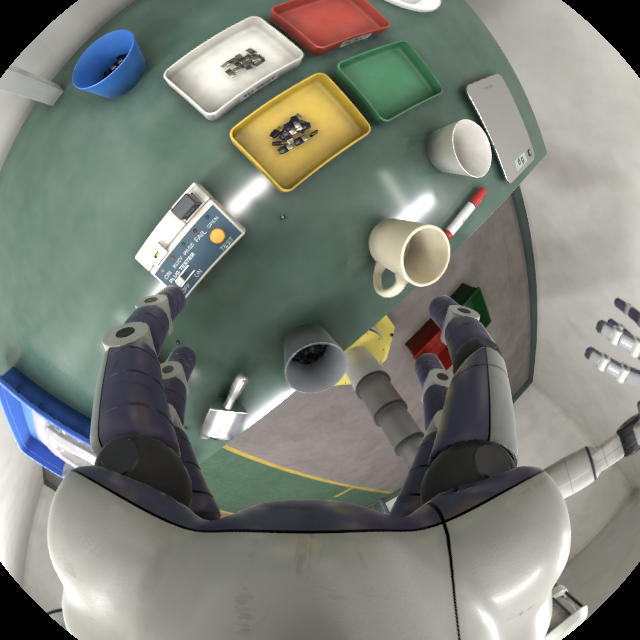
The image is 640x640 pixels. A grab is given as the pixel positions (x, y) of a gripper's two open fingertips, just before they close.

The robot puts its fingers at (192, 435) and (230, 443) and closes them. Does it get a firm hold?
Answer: No

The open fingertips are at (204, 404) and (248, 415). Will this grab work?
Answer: Yes

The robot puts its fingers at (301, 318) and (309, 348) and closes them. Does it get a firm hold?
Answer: Yes

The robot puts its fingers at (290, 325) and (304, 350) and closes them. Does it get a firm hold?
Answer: Yes

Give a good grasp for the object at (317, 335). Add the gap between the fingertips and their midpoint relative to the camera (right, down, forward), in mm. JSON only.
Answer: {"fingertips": [[276, 348], [333, 327]], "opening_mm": 88, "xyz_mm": [-21, 26, 343]}

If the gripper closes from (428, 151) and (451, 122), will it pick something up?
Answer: No

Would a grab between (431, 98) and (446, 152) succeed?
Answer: No

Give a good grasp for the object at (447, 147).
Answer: [[436, 123], [451, 179]]

